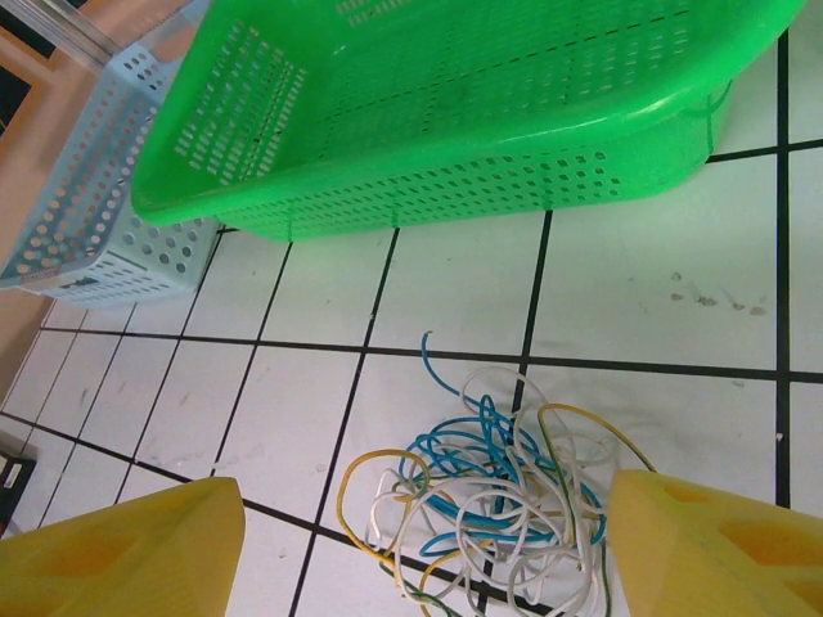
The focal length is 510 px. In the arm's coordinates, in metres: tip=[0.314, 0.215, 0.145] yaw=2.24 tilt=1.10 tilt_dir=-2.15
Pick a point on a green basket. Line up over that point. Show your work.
Green basket: at (315, 116)
Spot straight below the gripper: (611, 558)
Gap right in the picture: about -0.164 m
Gap up in the picture: about 0.342 m
Picture right, in the arm's axes = (cos(yaw), sin(yaw)) = (cos(2.24), sin(2.24)) = (-0.620, 0.784)
Picture up, in the arm's axes = (-sin(yaw), cos(yaw)) = (-0.784, -0.620)
Move = gap right * picture right + gap up * picture up = -0.164 * (-0.620, 0.784) + 0.342 * (-0.784, -0.620) = (-0.166, -0.341) m
Goal = tip + move = (0.314, 0.215) + (-0.166, -0.341) = (0.148, -0.126) m
Length of the move = sqrt((-0.166)^2 + (-0.341)^2) = 0.379 m
Lined up already (within 0.02 m)? 0.379 >= 0.02, so no
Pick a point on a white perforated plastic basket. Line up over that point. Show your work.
White perforated plastic basket: at (81, 270)
Spot straight below the gripper: (611, 558)
Gap right in the picture: about -0.319 m
Gap up in the picture: about 0.205 m
Picture right, in the arm's axes = (cos(yaw), sin(yaw)) = (cos(2.24), sin(2.24)) = (-0.620, 0.784)
Picture up, in the arm's axes = (-sin(yaw), cos(yaw)) = (-0.784, -0.620)
Move = gap right * picture right + gap up * picture up = -0.319 * (-0.620, 0.784) + 0.205 * (-0.784, -0.620) = (0.037, -0.377) m
Goal = tip + move = (0.314, 0.215) + (0.037, -0.377) = (0.351, -0.162) m
Length of the move = sqrt(0.037^2 + (-0.377)^2) = 0.379 m
Lined up already (within 0.02 m)? 0.379 >= 0.02, so no
